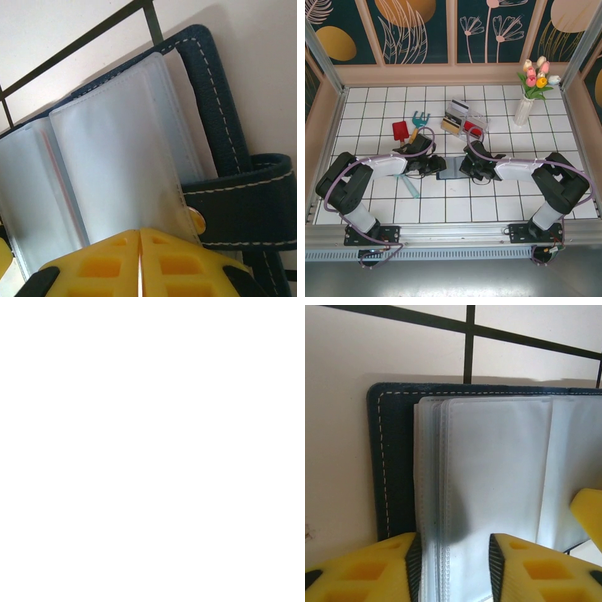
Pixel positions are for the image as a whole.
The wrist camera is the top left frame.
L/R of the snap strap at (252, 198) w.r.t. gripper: right
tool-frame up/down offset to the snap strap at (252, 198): 3.2 centimetres up
